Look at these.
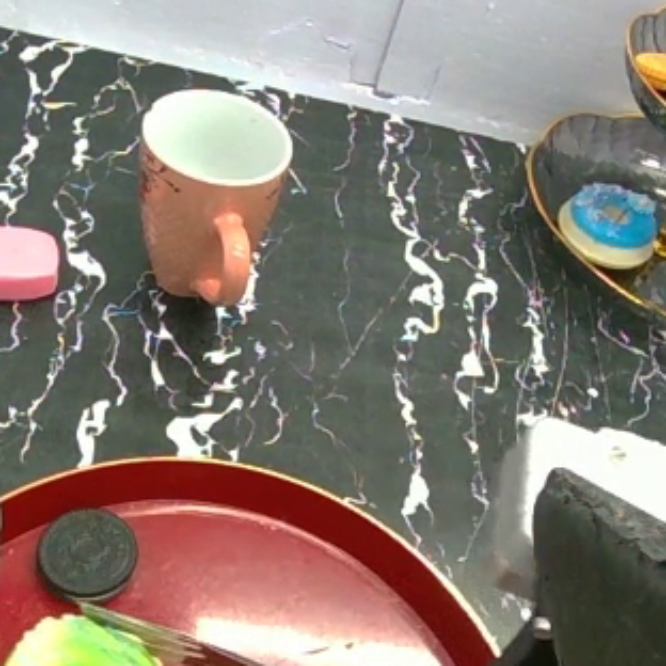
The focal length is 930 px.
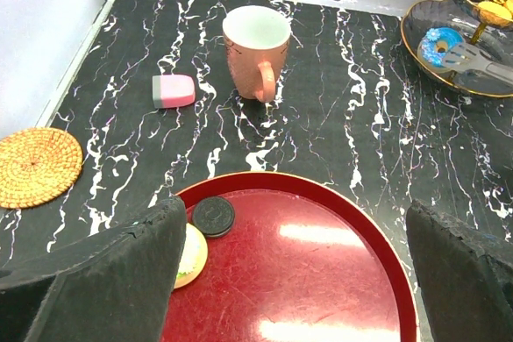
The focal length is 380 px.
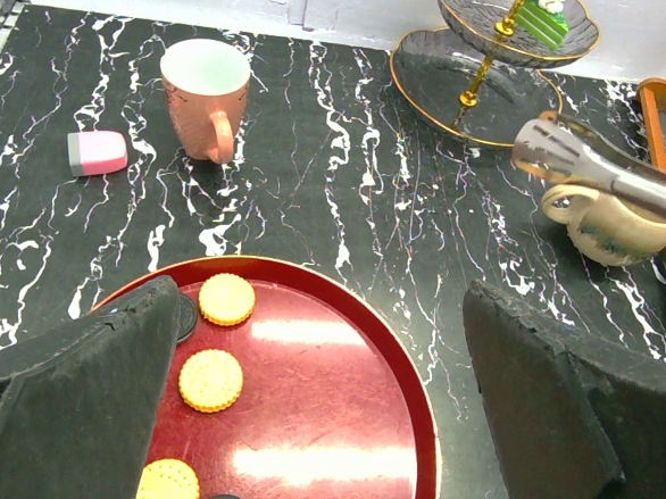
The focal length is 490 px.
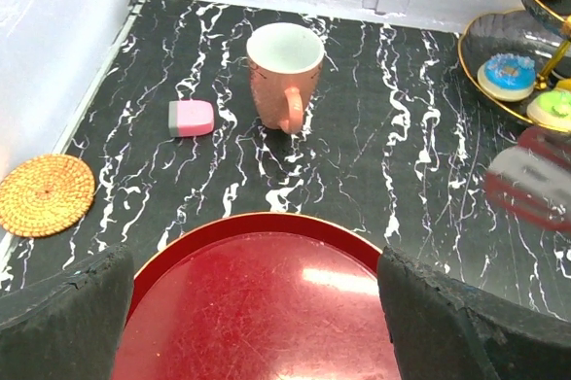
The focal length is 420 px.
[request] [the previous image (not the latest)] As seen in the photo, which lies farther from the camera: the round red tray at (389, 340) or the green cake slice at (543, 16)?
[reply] The green cake slice is further.
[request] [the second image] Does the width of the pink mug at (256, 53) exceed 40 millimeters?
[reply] Yes.
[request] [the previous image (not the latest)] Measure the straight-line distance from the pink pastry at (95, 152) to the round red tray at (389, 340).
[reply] Around 330 millimeters, point to point.
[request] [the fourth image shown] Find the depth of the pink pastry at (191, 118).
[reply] Close to 496 millimeters.
